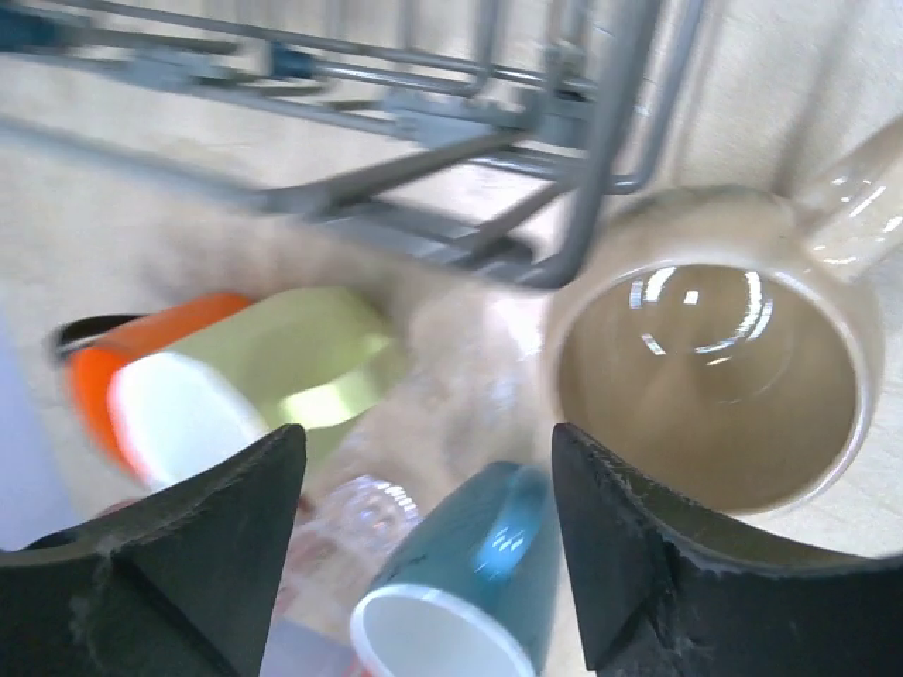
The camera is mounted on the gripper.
**Question:** If someone said the beige mug near (706, 373) is to the right of the yellow-green cup near (316, 353) in this photo, would they be right?
**Answer:** yes

**Question:** If the image were mirrored left to right before planning, on which side, left or right, would the beige mug near (706, 373) appear?
**Answer:** left

**Question:** If the orange cup near (96, 395) were shoved sideways into the blue cup near (479, 566), which side of the orange cup near (96, 395) would take the hit, left or right, as the camera sees it?
**Answer:** right

**Question:** In standard image pixel coordinates, would the check x(the blue cup near (479, 566)) < x(the yellow-green cup near (316, 353)) pass?
**Answer:** no

